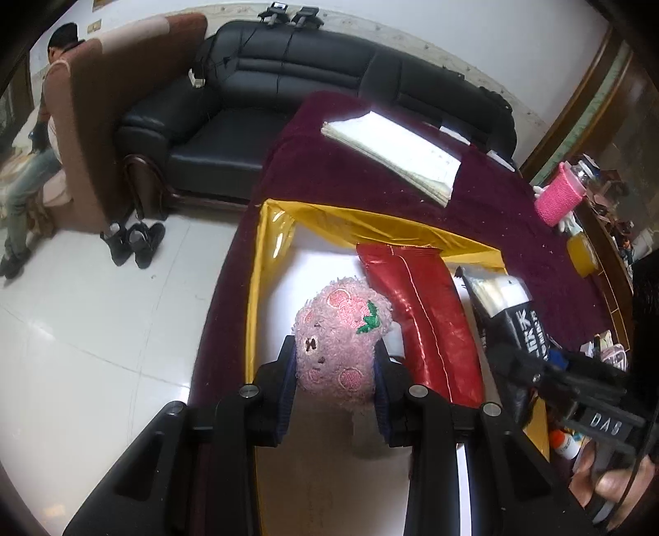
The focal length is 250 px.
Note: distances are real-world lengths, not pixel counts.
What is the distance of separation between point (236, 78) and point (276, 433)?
1320 millimetres

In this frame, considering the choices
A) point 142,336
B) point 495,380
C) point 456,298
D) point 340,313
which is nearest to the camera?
point 340,313

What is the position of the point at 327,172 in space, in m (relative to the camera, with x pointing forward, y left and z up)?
(0.243, 0.004, 0.109)

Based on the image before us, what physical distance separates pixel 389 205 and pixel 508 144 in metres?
1.523

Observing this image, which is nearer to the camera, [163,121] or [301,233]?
[301,233]

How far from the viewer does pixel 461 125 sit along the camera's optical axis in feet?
3.550

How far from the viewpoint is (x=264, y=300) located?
151 mm

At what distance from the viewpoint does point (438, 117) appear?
1058mm

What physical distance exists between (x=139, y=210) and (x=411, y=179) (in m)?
1.185

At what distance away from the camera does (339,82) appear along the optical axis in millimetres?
927

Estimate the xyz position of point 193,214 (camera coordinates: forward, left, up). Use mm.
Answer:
(1050, 652, 309)

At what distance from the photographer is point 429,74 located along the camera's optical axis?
0.903 metres

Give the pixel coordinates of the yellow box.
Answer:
[264,289]

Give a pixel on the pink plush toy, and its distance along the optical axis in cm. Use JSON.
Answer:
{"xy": [340, 342], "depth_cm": 8.9}

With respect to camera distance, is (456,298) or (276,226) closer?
(276,226)

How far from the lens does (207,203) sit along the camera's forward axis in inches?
35.32

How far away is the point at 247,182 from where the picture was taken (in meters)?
0.825

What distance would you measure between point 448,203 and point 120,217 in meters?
1.245

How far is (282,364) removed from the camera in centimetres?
9.3

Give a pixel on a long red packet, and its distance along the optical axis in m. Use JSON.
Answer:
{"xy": [424, 318], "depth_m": 0.154}
